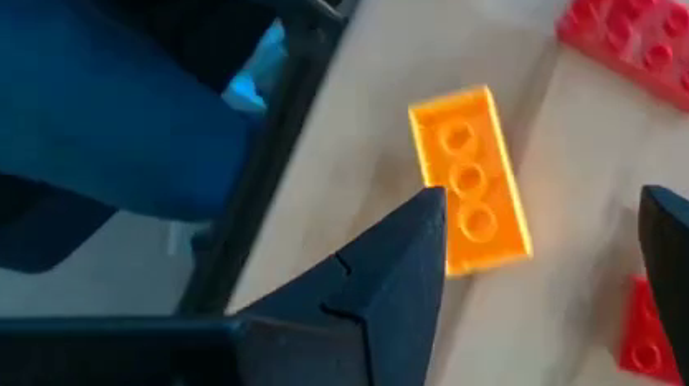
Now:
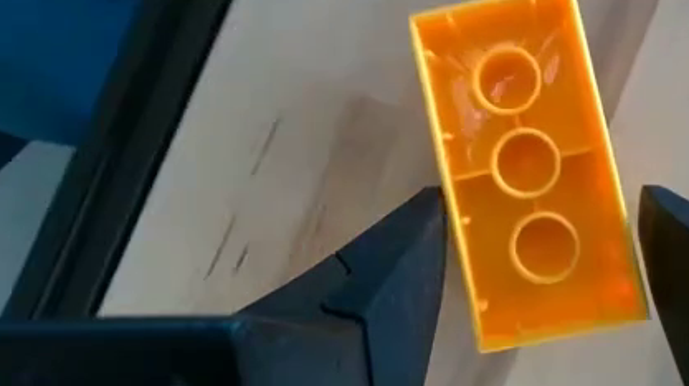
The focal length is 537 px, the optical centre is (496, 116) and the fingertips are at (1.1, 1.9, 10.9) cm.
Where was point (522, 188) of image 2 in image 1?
[468, 194]
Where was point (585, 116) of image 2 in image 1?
[496, 158]
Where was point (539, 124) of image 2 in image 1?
[475, 161]
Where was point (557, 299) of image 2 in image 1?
[486, 249]
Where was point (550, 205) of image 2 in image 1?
[482, 202]
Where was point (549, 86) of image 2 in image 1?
[479, 142]
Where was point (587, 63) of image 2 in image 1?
[497, 131]
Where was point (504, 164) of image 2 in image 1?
[459, 181]
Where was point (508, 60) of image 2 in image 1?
[460, 129]
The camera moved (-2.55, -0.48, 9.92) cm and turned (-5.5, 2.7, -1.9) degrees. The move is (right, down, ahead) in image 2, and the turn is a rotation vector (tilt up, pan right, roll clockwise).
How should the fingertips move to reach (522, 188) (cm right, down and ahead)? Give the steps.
Match in image 1: (468, 194)
Lens distortion: small
Corrected for the turn = (468, 194) rotated by (5.5, -2.7, 1.9) degrees = (441, 141)
Disparity in x = 441 - 522 = -81 px
Pixels from centre = 441 - 496 = -55 px
Depth = (focal length * move right - pixels from centre * move ahead) / disparity = (537 * (-2.55) - (-55) * 9.92) / (-81) = (-1369.35 - (-545.6)) / (-81) = -823.75 / (-81) = 10.2 cm
Right of the camera = (x - centre x) * depth / focal length = (522 - 496) * 10.2 / 537 = 0.5 cm
Down from the camera = (y - centre y) * depth / focal length = (188 - 116) * 10.2 / 537 = 1.4 cm
Offset = (right, down, depth) - fingertips = (0.5, 1.4, 10.2) - (1.1, 1.9, 10.9) = (-0.6, -0.5, -0.7) cm
Between the fingers? yes
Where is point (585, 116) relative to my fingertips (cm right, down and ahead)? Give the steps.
Match in image 1: (496, 158)
Lens distortion: small
Corrected for the turn = (496, 158) rotated by (5.5, -2.7, 1.9) degrees = (470, 106)
Disparity in x = 470 - 585 = -115 px
Pixels from centre = 470 - 496 = -26 px
Depth = (focal length * move right - pixels from centre * move ahead) / disparity = (537 * (-2.55) - (-26) * 9.92) / (-115) = (-1369.35 - (-257.92)) / (-115) = -1111.43 / (-115) = 9.7 cm
Right of the camera = (x - centre x) * depth / focal length = (585 - 496) * 9.7 / 537 = 1.6 cm
Down from the camera = (y - centre y) * depth / focal length = (116 - 116) * 9.7 / 537 = 0.0 cm
Offset = (right, down, depth) - fingertips = (1.6, 0.0, 9.7) - (1.1, 1.9, 10.9) = (0.5, -1.9, -1.2) cm
Between the fingers? no
